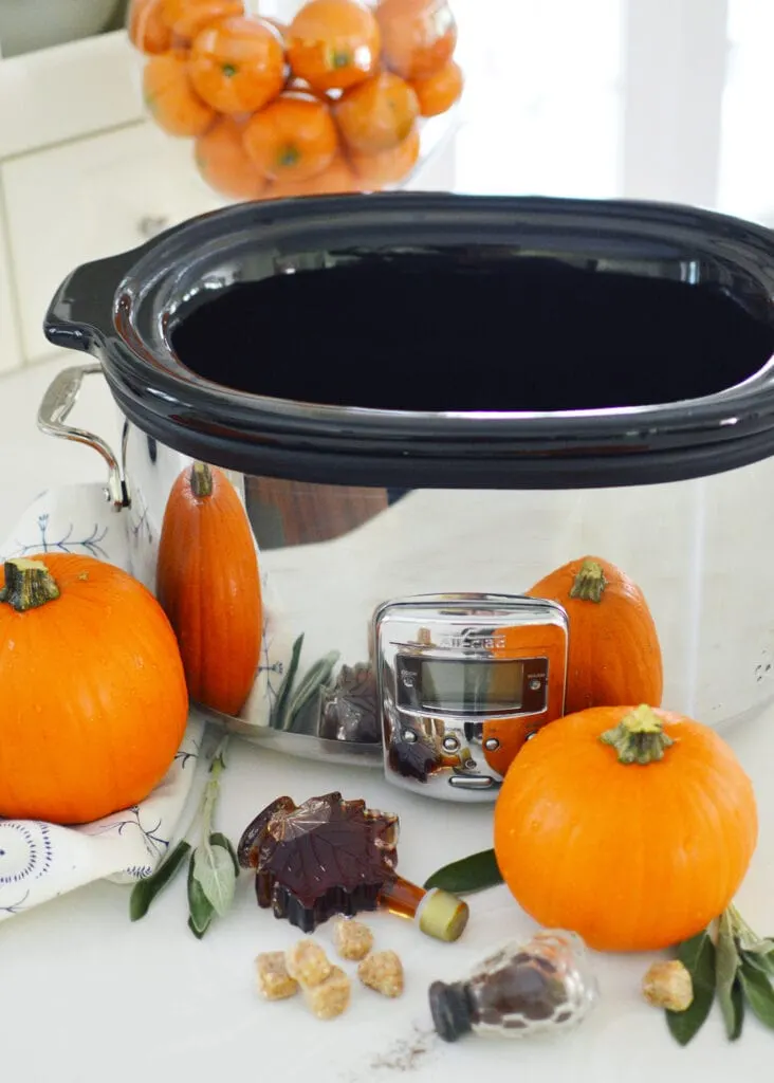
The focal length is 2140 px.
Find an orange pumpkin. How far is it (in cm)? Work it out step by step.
Position in the image: (625, 827)
Endpoints: (495, 827), (757, 825)
Apparent size = √((757 − 495)² + (827 − 825)²) = 262 px
Actual size ≈ 11.6 cm
Depth = focal length × actual size / apparent size = 2140 × 11.6 / 262 = 94.7 cm
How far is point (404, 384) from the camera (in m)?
1.241
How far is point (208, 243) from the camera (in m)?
1.183
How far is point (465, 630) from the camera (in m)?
1.018
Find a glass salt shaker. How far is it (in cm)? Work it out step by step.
Position in the image: (519, 990)
Endpoints: (434, 1019), (589, 968)
Apparent size = √((589 − 434)² + (1019 − 968)²) = 163 px
Actual size ≈ 7.1 cm
Depth = focal length × actual size / apparent size = 2140 × 7.1 / 163 = 93.2 cm
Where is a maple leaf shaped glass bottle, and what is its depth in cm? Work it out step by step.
Position in the image: (337, 865)
Endpoints: (244, 830), (467, 915)
Apparent size = √((467 − 244)² + (915 − 830)²) = 239 px
Actual size ≈ 11.1 cm
Depth = focal length × actual size / apparent size = 2140 × 11.1 / 239 = 99.4 cm
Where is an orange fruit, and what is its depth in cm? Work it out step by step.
Position in the image: (237, 63)
Endpoints: (201, 97), (274, 30)
Apparent size = √((274 − 201)² + (97 − 30)²) = 99 px
Actual size ≈ 6.7 cm
Depth = focal length × actual size / apparent size = 2140 × 6.7 / 99 = 144.8 cm
